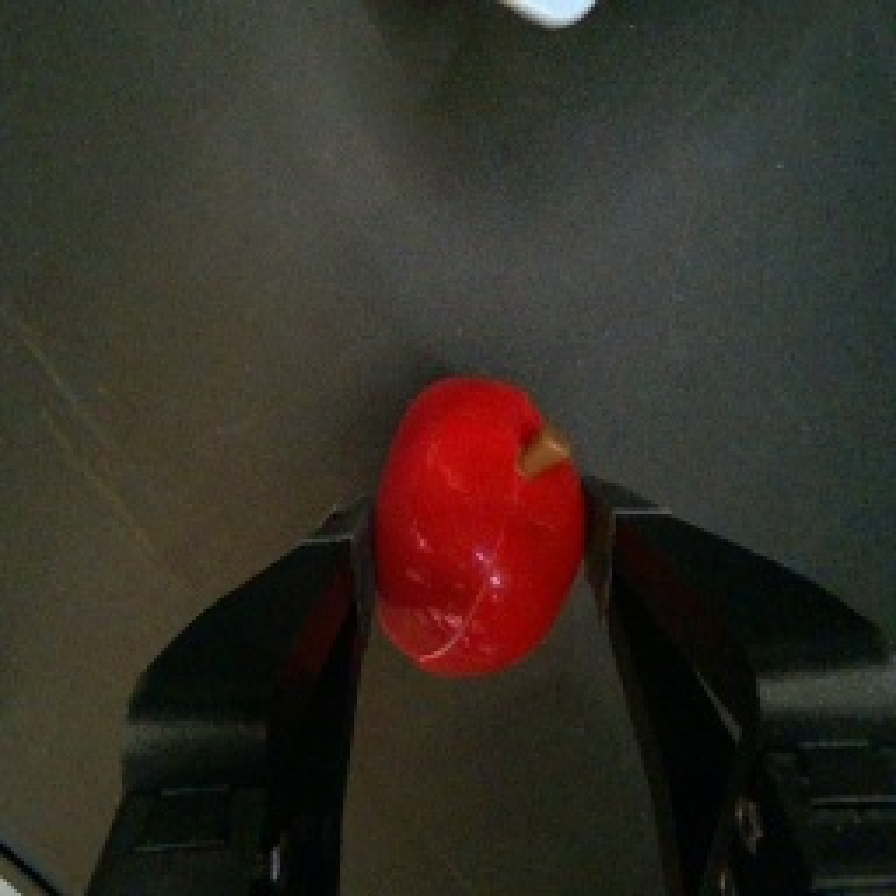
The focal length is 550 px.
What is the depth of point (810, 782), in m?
0.07
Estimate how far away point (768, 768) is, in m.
0.07
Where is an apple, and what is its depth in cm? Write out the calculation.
Position in the image: (481, 526)
Endpoints: (376, 526), (586, 526)
Size in pixels = 586 − 376 = 210 px
Actual size ≈ 4.9 cm
Depth = focal length × actual size / size in pixels = 550 × 4.9 / 210 = 12.8 cm
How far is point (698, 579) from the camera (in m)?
0.09
